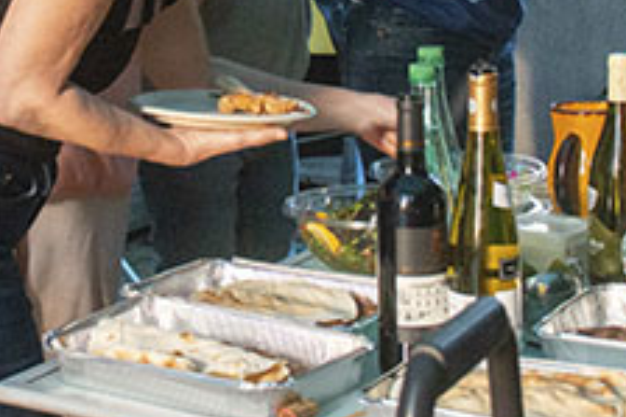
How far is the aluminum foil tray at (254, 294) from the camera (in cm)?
187.3
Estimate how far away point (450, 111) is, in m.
2.074
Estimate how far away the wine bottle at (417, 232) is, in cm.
162.7
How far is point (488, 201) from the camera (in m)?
1.802
